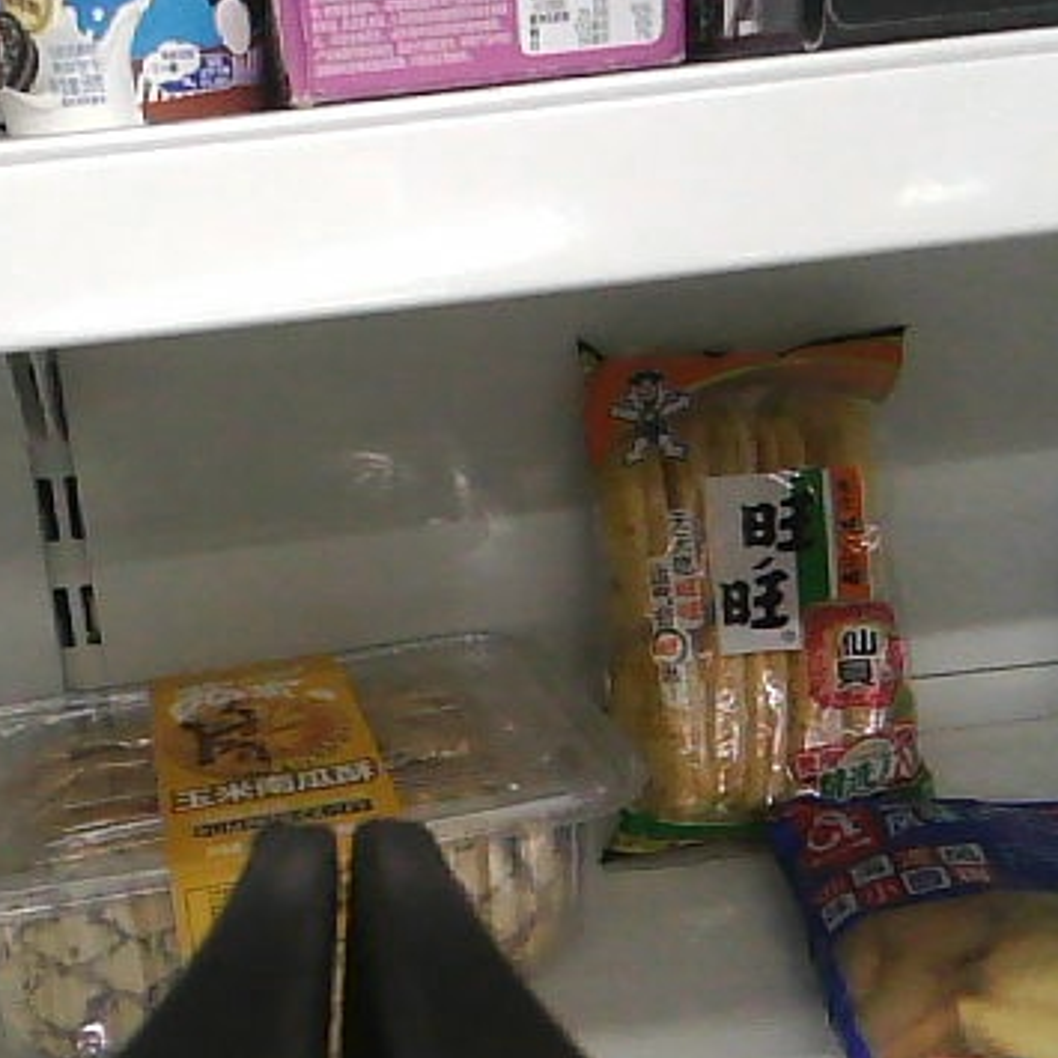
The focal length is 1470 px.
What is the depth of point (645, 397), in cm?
59.4
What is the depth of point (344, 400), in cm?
62.0
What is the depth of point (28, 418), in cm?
61.2
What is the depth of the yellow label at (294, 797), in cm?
46.0
